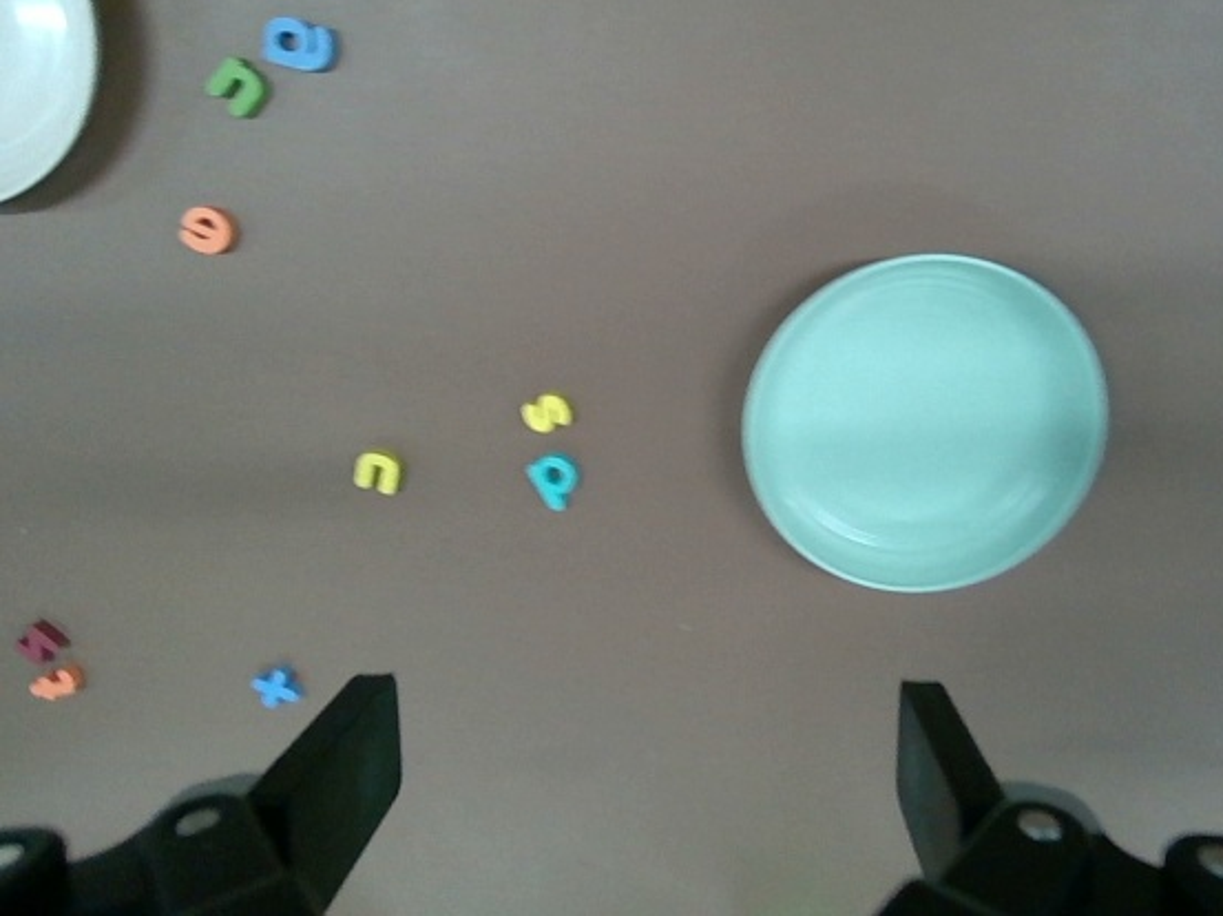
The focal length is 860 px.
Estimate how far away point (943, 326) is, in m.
0.479
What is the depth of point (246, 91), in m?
0.446
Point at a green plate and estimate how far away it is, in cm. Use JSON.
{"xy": [925, 412], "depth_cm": 49.4}
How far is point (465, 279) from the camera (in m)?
0.481
